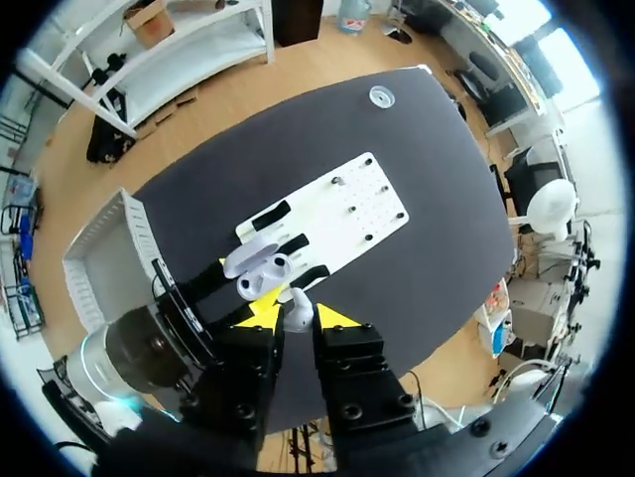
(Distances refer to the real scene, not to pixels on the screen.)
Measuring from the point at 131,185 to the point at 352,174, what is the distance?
4.842 feet

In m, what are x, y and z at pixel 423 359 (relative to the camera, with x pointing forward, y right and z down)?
(0.384, 0.289, 0.312)

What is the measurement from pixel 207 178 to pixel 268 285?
0.978ft

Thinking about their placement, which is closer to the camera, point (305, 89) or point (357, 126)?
point (357, 126)

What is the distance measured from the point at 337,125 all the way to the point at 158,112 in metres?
1.445

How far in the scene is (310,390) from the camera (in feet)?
1.191

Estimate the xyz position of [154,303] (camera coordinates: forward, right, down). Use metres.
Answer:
(0.151, -0.141, 0.067)

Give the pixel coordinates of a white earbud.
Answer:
[297,310]

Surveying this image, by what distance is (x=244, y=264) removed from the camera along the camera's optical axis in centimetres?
15.4

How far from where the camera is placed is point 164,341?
0.130m

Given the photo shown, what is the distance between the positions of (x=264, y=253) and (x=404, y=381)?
1542mm

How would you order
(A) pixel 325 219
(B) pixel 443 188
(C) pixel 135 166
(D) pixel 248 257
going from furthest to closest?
(C) pixel 135 166 > (B) pixel 443 188 > (A) pixel 325 219 > (D) pixel 248 257

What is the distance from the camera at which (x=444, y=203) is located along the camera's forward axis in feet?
1.309

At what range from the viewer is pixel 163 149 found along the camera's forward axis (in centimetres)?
108.2

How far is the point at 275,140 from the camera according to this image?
378 millimetres

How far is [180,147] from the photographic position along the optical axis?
3.581 feet

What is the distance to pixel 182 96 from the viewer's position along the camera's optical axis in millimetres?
1061
